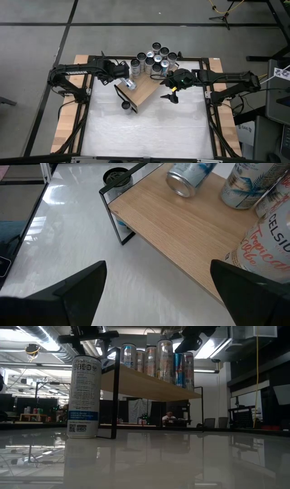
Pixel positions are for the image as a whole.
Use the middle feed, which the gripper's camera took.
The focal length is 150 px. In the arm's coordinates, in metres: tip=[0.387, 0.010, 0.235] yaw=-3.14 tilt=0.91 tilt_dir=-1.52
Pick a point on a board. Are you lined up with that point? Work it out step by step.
Board: at (181, 226)
Spot straight below the gripper: (155, 311)
Gap right in the picture ≈ 0.044 m
Gap up in the picture ≈ 0.104 m
Picture right, in the arm's axes = (cos(yaw), sin(yaw)) = (cos(-3.14), sin(-3.14)) = (-1.000, -0.002)
Picture up, in the arm's axes = (-sin(yaw), cos(yaw)) = (0.002, -1.000)
Move = gap right * picture right + gap up * picture up = 0.044 * (-1.000, -0.002) + 0.104 * (0.002, -1.000) = (-0.044, -0.104) m
New position = tip + move = (0.387, 0.010) + (-0.044, -0.104) = (0.343, -0.094) m
Length of the move = sqrt((-0.044)^2 + (-0.104)^2) = 0.113 m
Lined up (within 0.02 m)? 0.113 >= 0.02, so no
